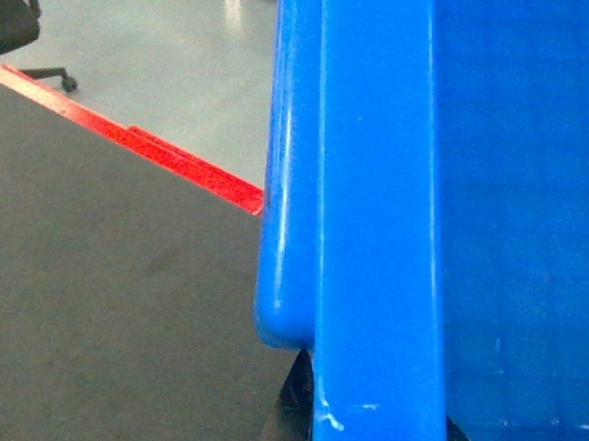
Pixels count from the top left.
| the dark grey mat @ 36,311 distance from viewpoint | 441mm. |
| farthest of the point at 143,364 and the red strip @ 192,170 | The red strip @ 192,170. |
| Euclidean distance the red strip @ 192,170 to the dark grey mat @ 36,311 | 226mm. |
